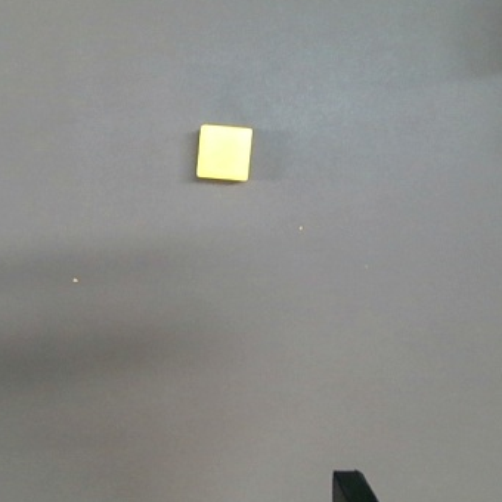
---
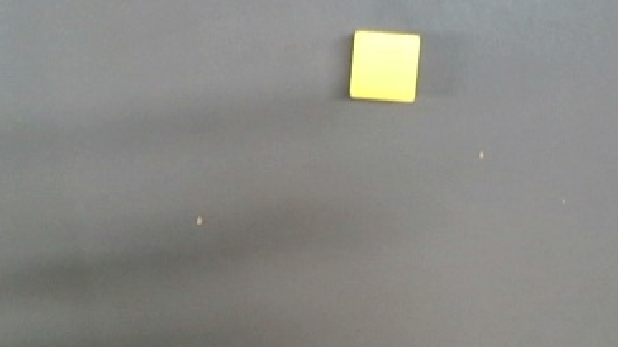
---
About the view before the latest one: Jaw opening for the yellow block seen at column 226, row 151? about 5.3 centimetres
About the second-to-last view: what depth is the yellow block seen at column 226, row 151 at about 54.3 centimetres
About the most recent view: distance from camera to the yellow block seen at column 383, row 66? about 47.7 centimetres
